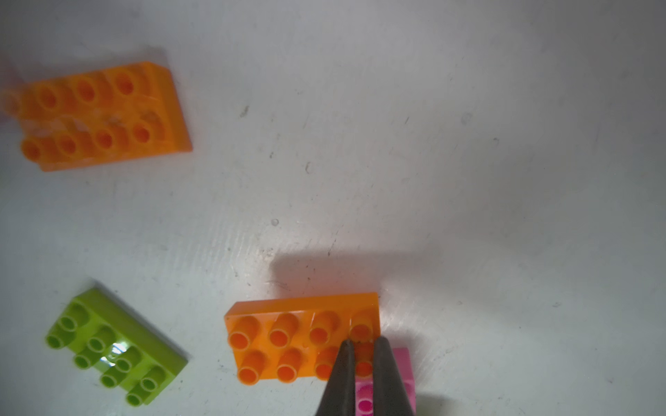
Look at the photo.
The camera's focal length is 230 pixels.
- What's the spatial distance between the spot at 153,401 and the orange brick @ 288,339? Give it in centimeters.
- ~9.7 centimeters.
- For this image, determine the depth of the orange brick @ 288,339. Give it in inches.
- ~3.7 inches.
